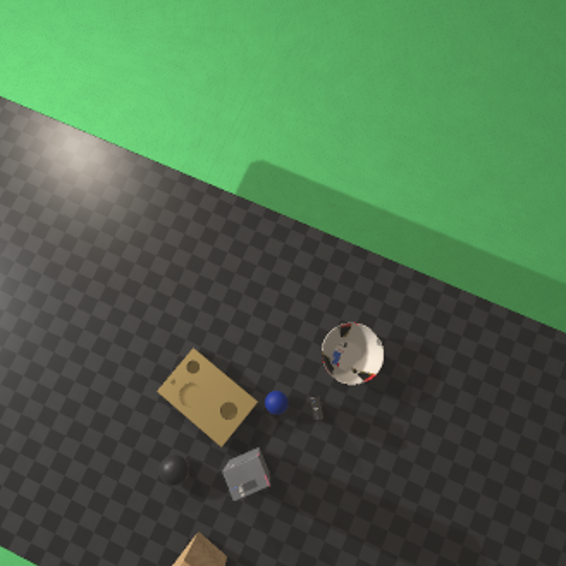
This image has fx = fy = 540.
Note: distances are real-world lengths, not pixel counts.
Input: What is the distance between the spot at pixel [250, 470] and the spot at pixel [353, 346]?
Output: 309 millimetres
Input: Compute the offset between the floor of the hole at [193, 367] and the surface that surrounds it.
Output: 18 millimetres
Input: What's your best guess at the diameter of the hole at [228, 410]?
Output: 29 millimetres
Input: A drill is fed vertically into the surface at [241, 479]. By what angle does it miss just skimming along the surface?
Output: 90 deg
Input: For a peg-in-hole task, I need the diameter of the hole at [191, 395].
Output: 40 millimetres
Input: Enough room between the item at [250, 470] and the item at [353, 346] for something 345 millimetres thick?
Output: No
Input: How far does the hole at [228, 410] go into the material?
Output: 17 millimetres
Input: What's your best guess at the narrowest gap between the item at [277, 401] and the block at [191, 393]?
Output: 12 millimetres
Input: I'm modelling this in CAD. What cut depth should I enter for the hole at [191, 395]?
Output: 5 millimetres
